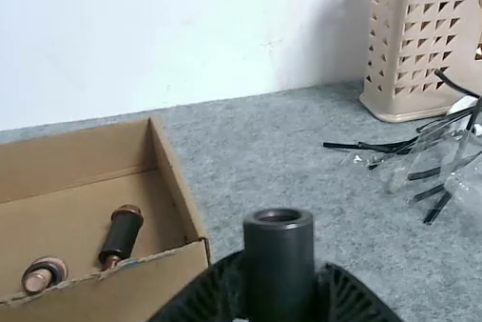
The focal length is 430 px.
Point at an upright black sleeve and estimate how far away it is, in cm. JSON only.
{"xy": [277, 274], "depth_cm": 11.6}
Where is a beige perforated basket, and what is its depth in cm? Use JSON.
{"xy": [445, 30], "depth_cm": 44.0}
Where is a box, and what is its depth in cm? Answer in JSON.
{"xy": [74, 239], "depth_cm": 31.0}
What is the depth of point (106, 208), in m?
0.34
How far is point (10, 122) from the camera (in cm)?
44.6
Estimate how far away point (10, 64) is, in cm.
42.4
